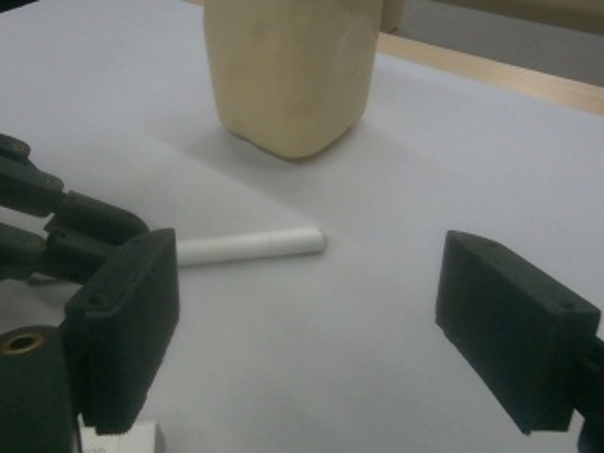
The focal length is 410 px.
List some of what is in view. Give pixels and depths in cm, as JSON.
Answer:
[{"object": "cream cup", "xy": [293, 65], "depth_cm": 21.2}]

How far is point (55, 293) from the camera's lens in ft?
0.619

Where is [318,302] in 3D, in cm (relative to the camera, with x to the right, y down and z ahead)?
(0.7, 3.6, 19.3)

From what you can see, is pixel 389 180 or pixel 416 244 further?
pixel 389 180

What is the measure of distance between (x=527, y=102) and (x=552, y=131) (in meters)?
0.038

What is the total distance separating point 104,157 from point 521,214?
0.258 meters

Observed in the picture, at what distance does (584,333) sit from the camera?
7.0cm

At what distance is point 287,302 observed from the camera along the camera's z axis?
0.630ft

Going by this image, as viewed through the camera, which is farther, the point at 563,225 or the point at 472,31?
the point at 472,31

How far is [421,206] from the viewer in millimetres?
241

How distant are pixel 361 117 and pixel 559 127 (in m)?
0.140

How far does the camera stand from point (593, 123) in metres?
0.310

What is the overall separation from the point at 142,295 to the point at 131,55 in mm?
362

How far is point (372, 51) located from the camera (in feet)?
0.821

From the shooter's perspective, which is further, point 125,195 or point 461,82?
point 461,82

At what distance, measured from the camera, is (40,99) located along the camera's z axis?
1.021ft

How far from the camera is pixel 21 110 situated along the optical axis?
0.979 feet

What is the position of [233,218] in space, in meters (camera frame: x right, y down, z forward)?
(-0.039, -0.005, 0.228)
